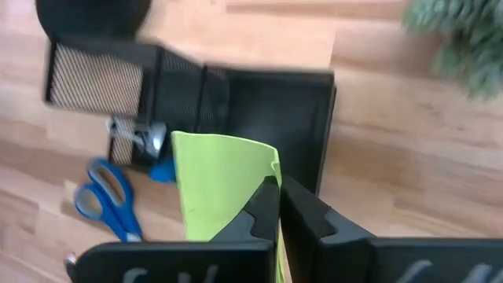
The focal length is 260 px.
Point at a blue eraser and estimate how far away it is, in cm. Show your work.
Pixel: (163, 174)
Edge pixels: (161, 162), (163, 181)
Size in the image = sqrt((163 - 161)**2 + (181 - 162)**2) = 19 px
Actual size ~ 1.7 cm
Distance = focal length * actual size / size in the image = 260 * 1.7 / 19 = 23.3 cm
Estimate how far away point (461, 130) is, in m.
0.193
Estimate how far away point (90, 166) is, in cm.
29.9
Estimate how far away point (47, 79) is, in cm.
18.3
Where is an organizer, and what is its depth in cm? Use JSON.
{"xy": [271, 114], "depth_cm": 24.4}
